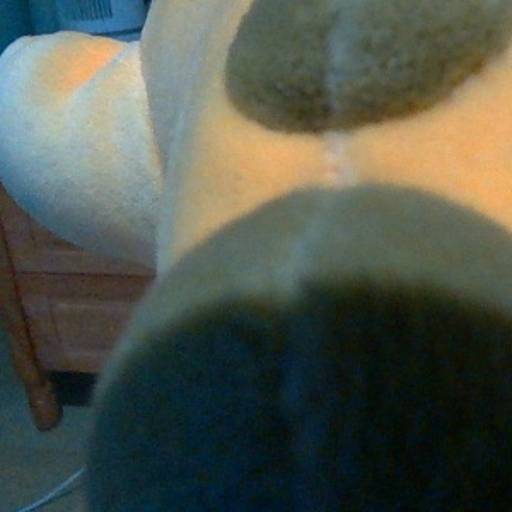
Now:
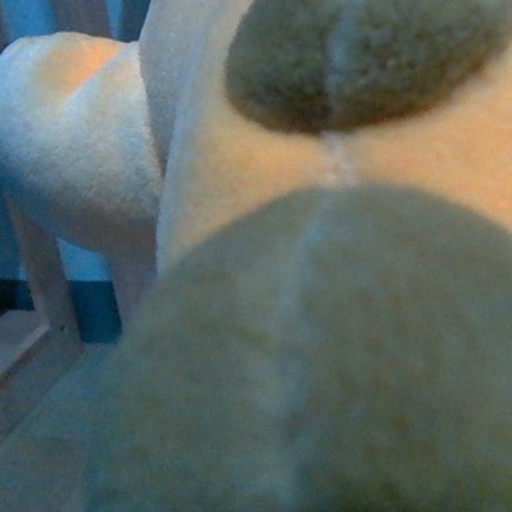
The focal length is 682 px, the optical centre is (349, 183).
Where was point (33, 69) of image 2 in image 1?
[34, 68]
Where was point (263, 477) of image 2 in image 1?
moved
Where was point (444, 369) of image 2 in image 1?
moved
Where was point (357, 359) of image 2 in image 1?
moved
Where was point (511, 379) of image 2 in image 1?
moved
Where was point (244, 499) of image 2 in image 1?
moved
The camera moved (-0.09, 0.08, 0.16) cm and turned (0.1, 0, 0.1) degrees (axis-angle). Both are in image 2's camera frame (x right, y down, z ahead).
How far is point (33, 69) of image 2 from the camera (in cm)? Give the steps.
Same point in image 1: (34, 68)
Lens distortion: small
With the camera's turn undone = (34, 68) rotated by (-0.1, 0, -0.1) degrees = (34, 70)
Parallax in x = 34 − 33 = 1 px, too small to triangulate
Estimated depth ≈ 12.7 cm
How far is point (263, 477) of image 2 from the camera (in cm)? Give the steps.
Same point in image 1: it moved, so can't triangulate
Estimated depth ≈ 5.6 cm
